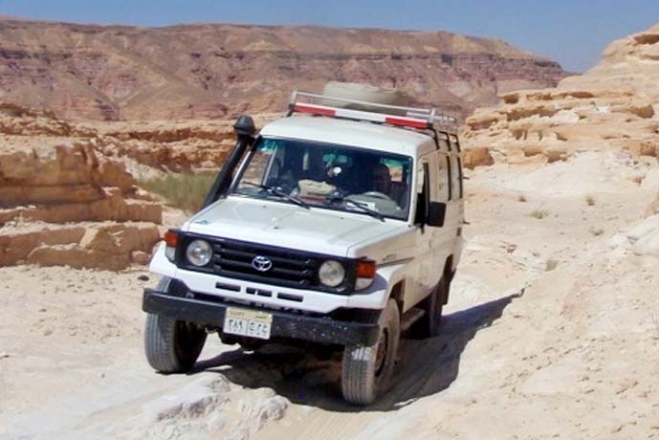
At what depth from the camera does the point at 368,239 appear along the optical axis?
7.24m

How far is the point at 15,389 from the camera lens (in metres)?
7.29

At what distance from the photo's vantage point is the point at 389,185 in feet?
27.1

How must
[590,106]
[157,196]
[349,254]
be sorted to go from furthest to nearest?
[590,106]
[157,196]
[349,254]

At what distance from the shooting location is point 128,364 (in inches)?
328

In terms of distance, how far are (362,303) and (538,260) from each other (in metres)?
8.66

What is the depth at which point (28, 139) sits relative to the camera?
48.5ft

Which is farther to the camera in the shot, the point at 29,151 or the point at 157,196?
the point at 157,196

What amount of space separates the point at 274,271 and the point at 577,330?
8.85ft

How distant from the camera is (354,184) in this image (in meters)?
8.24

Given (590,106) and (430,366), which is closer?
(430,366)

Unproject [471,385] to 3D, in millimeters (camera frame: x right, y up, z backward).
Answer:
(1062, -1241, -7796)

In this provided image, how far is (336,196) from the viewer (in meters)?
8.12

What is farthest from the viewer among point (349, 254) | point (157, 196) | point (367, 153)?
point (157, 196)

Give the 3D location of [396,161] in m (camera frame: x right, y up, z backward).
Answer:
(0.54, 0.47, -8.27)

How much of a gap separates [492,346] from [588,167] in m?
19.7

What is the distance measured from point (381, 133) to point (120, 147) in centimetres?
3004

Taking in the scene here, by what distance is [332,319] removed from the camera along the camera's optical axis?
714cm

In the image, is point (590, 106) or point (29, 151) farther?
point (590, 106)

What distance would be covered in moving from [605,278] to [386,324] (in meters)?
2.81

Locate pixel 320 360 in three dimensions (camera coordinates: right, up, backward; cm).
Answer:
(-7, -118, -883)

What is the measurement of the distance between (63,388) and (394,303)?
95.7 inches

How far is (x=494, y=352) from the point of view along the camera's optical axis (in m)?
8.72
